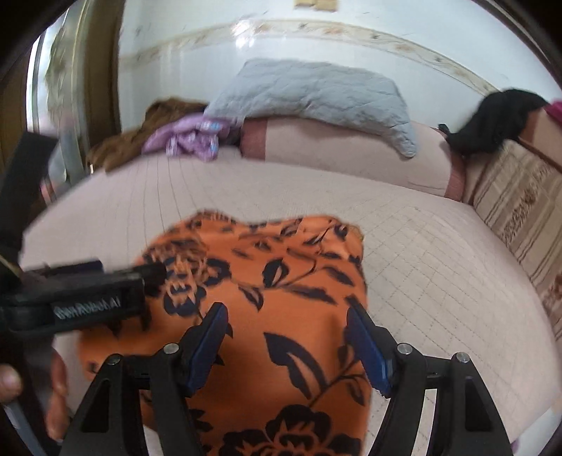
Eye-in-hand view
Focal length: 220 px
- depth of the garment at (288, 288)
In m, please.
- 0.164 metres
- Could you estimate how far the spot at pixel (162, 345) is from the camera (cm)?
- 12.1 centimetres
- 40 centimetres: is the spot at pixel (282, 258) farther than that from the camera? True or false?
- false
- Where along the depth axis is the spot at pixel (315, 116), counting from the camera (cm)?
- 51.4 centimetres
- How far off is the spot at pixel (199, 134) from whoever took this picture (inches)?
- 21.4 inches
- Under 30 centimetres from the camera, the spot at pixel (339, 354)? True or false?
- true
